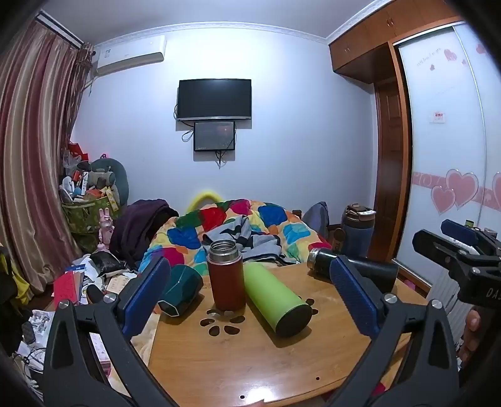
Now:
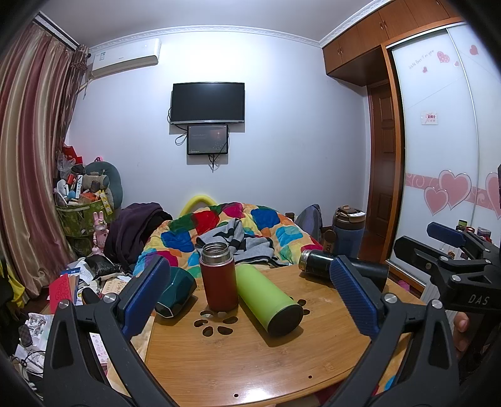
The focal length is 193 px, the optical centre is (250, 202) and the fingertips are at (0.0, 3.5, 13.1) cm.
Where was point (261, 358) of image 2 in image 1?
[269, 359]
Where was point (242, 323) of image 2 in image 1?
[249, 323]
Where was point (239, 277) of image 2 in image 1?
[247, 276]
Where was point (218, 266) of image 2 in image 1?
[225, 265]
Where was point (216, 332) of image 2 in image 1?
[223, 331]
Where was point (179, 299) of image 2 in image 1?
[186, 297]
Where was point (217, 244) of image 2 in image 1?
[225, 242]
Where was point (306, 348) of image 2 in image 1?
[314, 349]
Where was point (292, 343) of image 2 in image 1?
[300, 344]
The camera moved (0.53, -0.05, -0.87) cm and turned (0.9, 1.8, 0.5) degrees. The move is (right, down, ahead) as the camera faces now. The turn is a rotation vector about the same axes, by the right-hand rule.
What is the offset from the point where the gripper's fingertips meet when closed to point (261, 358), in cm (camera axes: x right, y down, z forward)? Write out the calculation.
In image 1: (269, 359)
Lens distortion: too large to triangulate
Estimated depth ≈ 21.0 cm
Right of the camera ≈ 1.6 cm
Down from the camera ≈ 22.5 cm
Offset = (right, down, depth) - fingertips = (1.6, 22.5, 21.0) - (0.0, 3.5, 13.1) = (1.6, 19.0, 7.9) cm
Is that point where the fingertips would close? no
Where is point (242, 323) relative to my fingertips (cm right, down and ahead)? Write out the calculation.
In image 1: (249, 323)
Lens distortion: too large to triangulate
Estimated depth ≈ 28.9 cm
Right of the camera ≈ -1.5 cm
Down from the camera ≈ 21.2 cm
Offset = (right, down, depth) - fingertips = (-1.5, 21.2, 28.9) - (0.0, 3.5, 13.1) = (-1.5, 17.7, 15.8) cm
Is that point where the fingertips would close? no
